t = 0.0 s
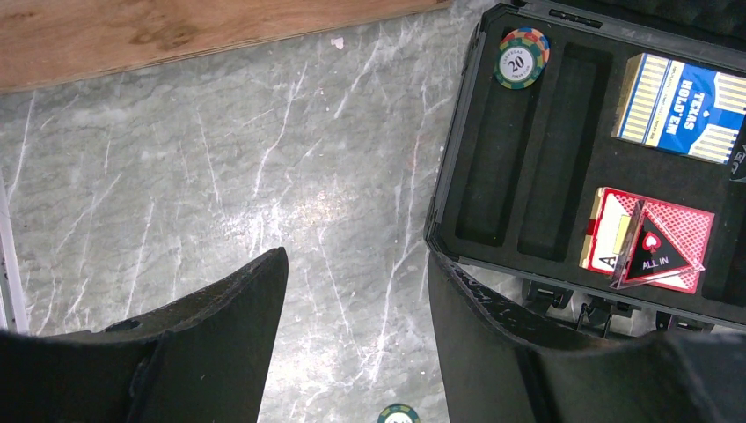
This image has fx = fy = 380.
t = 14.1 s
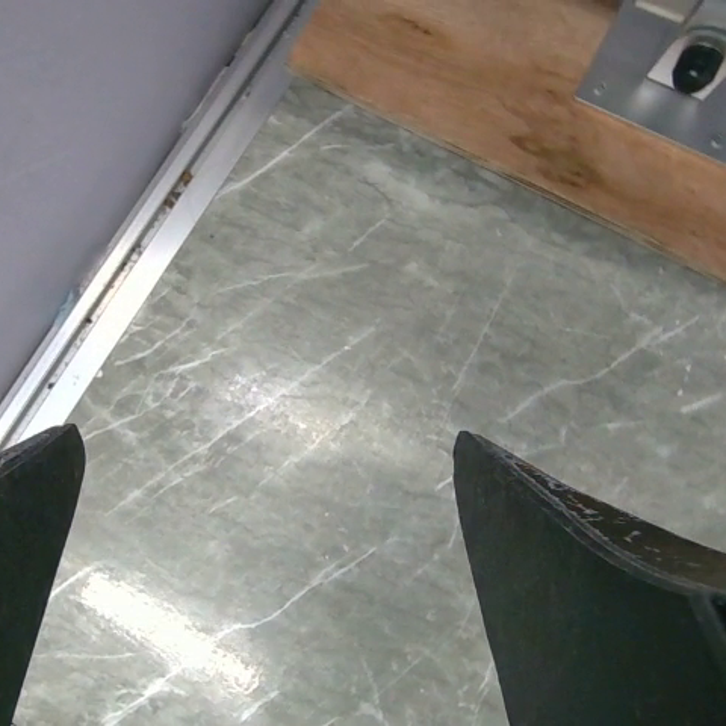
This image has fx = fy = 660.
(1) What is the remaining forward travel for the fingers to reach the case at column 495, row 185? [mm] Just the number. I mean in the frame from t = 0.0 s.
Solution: 143
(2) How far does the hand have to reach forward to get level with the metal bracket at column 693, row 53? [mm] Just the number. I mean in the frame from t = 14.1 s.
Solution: 277
